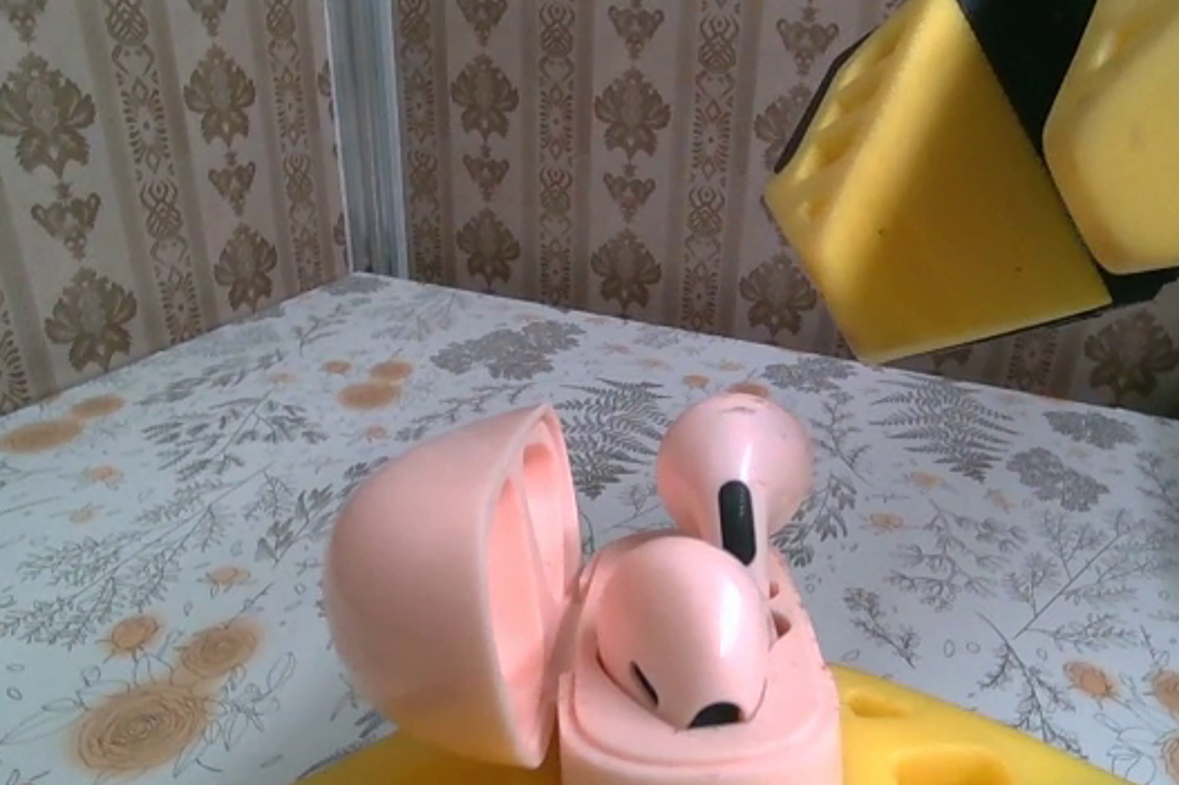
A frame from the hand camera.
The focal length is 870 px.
To guard the earbud @ 683,634 against a sideways collision with the lid, on which side of the earbud @ 683,634 should a bumper go, right or left?
left
After rotating the image 180 degrees, is the lid on the left or right of the earbud @ 683,634?
right
